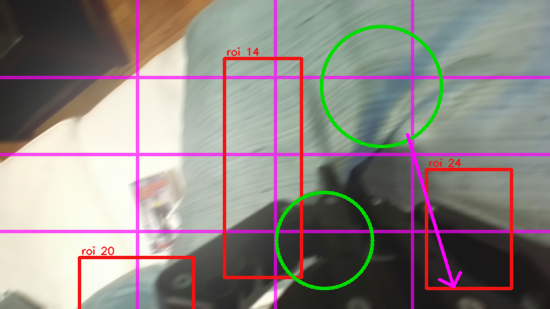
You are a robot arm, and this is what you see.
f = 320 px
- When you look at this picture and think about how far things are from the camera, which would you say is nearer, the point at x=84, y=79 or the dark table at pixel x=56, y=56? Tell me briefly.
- The dark table at pixel x=56, y=56, I think.
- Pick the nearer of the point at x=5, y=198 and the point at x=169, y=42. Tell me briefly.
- The point at x=5, y=198, it seems.
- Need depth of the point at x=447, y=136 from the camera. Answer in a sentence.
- It's about 0.147 m away.
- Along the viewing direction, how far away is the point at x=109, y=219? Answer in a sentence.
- I'd say 0.810 m.
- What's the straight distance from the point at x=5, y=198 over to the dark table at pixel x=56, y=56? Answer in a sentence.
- The distance is about 0.519 m.
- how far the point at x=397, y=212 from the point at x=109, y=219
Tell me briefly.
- Just about 0.851 m.
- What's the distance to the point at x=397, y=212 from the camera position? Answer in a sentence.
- It's roughly 0.120 m from the lens.
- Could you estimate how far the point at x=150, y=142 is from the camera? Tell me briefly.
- About 0.717 m from the camera.
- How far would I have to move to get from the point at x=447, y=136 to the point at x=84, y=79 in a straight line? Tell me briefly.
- Just about 1.537 m.
